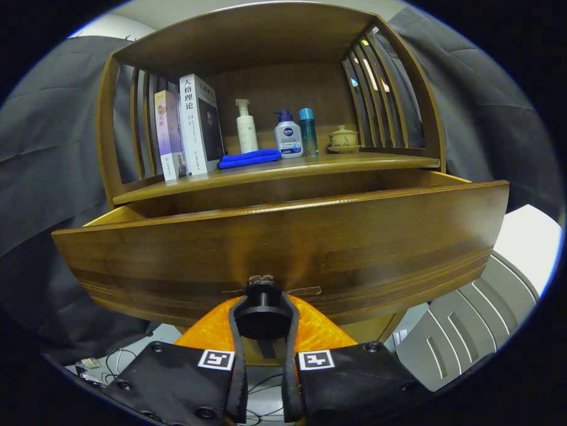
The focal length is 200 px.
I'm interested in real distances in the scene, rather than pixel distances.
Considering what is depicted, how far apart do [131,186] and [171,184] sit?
0.131m

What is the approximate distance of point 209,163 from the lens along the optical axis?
15.50 inches

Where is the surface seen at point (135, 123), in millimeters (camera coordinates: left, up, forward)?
(304, 220, 300)

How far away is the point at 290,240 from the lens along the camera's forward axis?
0.130m

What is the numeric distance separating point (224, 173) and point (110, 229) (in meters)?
0.199

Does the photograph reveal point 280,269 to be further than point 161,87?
No

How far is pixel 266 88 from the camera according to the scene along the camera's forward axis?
491 millimetres

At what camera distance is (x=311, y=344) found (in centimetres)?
7.5

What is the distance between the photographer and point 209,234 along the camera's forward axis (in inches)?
4.99

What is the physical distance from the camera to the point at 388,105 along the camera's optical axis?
1.064 feet

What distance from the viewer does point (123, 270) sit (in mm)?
136

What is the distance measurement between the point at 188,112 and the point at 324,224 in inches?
15.20

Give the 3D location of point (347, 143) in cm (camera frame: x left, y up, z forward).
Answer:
(-16.0, 19.5, 45.4)

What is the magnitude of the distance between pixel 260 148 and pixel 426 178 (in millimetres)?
447

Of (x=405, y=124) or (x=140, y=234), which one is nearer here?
(x=140, y=234)

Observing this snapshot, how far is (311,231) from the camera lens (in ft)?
0.422
